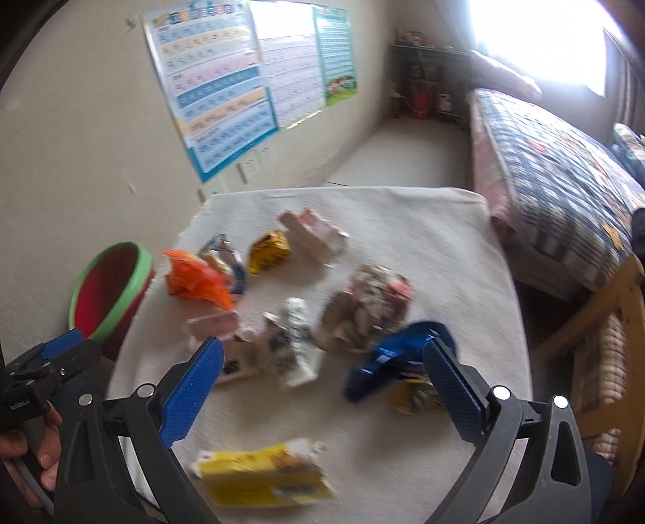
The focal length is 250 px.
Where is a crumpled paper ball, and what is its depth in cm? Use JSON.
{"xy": [367, 310], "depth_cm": 21.1}
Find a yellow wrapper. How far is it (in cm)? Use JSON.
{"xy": [262, 472], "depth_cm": 13.6}
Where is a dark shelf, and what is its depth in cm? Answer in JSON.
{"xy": [427, 80], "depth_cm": 158.0}
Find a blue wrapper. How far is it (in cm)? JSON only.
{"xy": [398, 358], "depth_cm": 18.8}
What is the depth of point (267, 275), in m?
0.322
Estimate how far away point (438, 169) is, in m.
1.254
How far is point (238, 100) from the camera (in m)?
0.631
